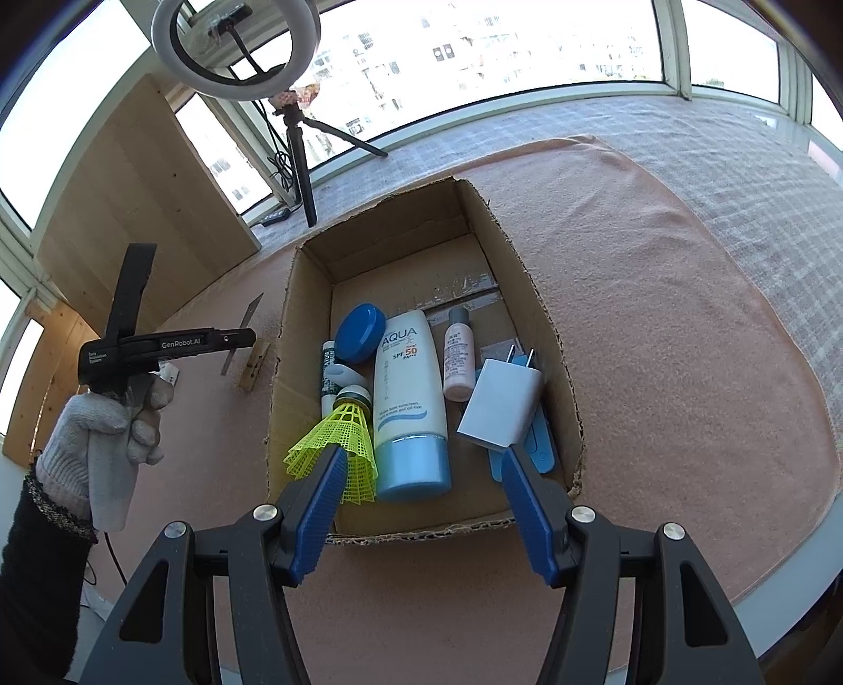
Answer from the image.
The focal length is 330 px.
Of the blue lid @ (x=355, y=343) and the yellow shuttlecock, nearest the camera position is the yellow shuttlecock.
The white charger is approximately 36 millimeters in width.
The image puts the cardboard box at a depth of 300 millimeters.
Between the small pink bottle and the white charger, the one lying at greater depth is the small pink bottle.
